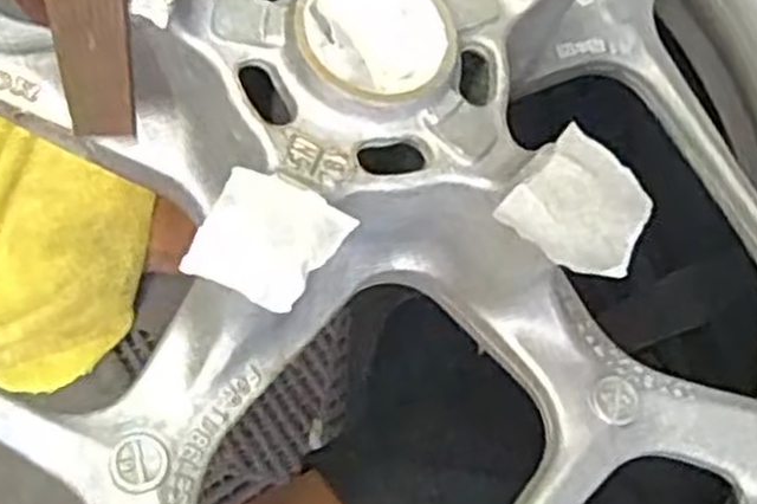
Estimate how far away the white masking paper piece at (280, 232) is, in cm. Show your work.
Edge pixels: (310, 188), (244, 298)
True size ~ 2.9 cm
Apparent size = sqrt((310 - 244)**2 + (298 - 188)**2) = 128 px
Focal length ~ 930 px
Depth = focal length * true size / apparent size = 930 * 2.9 / 128 = 21.1 cm
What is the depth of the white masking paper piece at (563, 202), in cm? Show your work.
Edge pixels: (523, 169), (633, 253)
True size ~ 3.4 cm
Apparent size = sqrt((633 - 523)**2 + (253 - 169)**2) = 138 px
Depth = focal length * true size / apparent size = 930 * 3.4 / 138 = 22.9 cm
